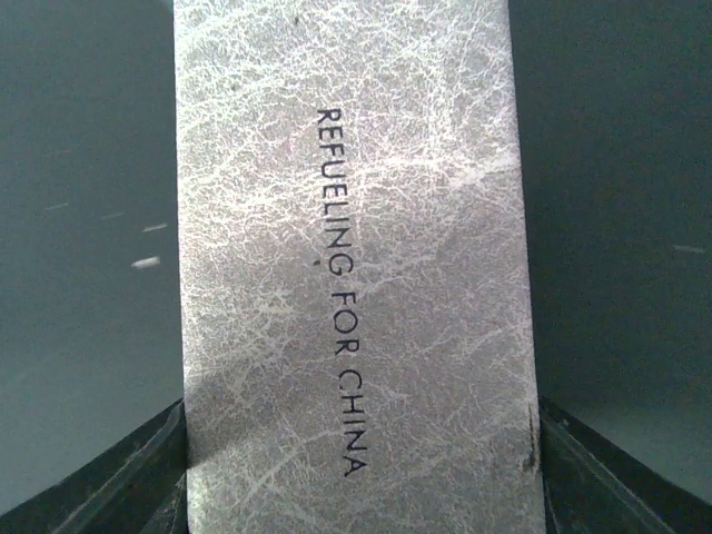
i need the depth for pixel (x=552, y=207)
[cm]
About 14.7 cm.
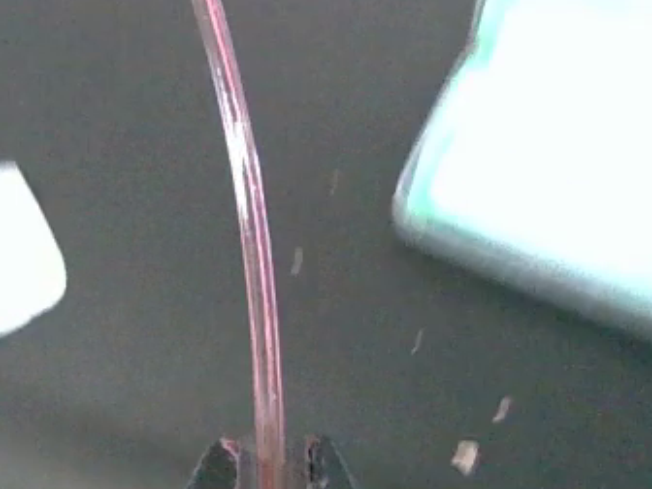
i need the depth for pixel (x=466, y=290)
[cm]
About 25.2 cm.
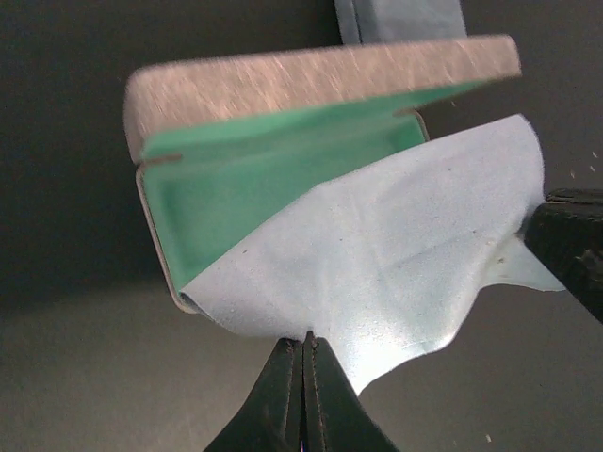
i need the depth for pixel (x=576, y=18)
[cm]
About 32.6 cm.
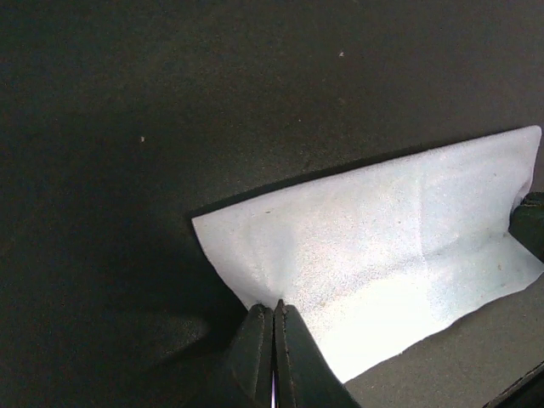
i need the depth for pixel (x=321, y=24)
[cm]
About 9.2 cm.
